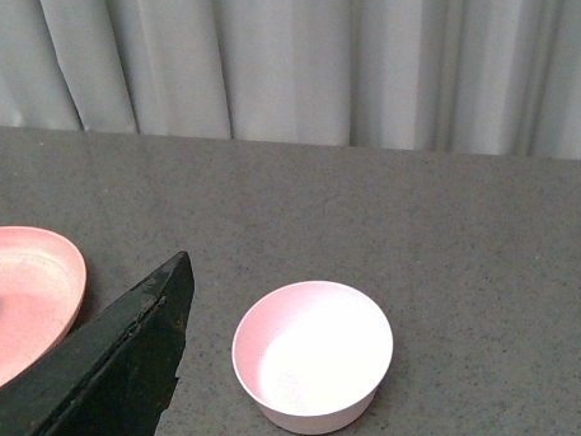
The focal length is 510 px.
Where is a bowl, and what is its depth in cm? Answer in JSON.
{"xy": [313, 355], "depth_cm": 42.4}
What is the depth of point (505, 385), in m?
0.40
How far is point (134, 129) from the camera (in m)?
0.76
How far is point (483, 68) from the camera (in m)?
0.68
